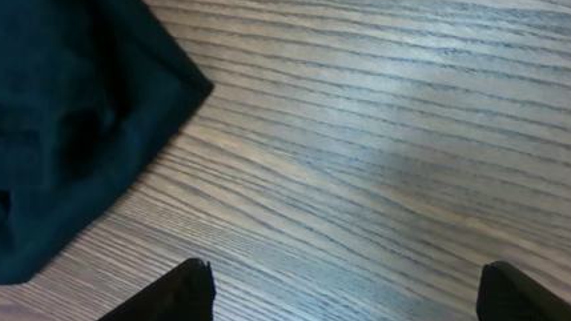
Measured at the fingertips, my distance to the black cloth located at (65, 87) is 233 mm.
